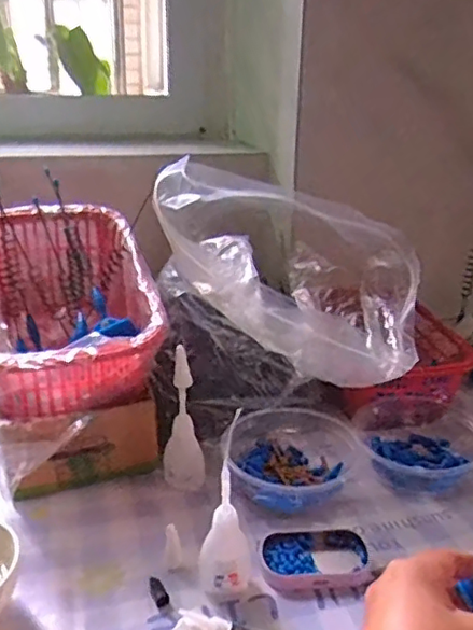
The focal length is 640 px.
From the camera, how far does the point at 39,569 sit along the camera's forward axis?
1.504 ft

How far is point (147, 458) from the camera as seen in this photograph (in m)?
0.556

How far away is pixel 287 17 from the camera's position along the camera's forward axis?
69.3cm

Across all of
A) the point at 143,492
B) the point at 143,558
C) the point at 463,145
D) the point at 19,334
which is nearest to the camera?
the point at 143,558

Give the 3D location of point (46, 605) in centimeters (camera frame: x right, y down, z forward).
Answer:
(-12.6, 19.4, 43.1)

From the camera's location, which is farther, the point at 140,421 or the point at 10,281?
the point at 10,281

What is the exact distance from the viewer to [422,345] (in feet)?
2.286

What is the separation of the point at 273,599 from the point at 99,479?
187mm

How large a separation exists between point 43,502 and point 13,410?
0.255ft

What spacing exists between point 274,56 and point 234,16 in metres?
0.146

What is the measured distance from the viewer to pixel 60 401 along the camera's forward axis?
0.516m

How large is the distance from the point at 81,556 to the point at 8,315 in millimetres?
233

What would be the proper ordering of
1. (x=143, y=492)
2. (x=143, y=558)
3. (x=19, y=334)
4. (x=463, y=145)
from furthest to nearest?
(x=463, y=145)
(x=19, y=334)
(x=143, y=492)
(x=143, y=558)

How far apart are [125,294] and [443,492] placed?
33.2cm

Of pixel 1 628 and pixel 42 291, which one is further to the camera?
pixel 42 291

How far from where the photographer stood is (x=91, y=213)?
644mm

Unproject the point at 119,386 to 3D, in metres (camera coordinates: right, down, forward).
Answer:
(-0.096, 0.058, 0.527)

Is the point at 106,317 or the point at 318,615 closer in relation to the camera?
the point at 318,615

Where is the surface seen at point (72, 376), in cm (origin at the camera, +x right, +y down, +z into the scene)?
(-12.9, 4.8, 50.7)

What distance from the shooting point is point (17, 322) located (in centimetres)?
59.6

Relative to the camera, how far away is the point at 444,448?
0.574 meters

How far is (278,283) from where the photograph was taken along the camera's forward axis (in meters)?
0.754

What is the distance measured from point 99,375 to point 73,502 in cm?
10.7
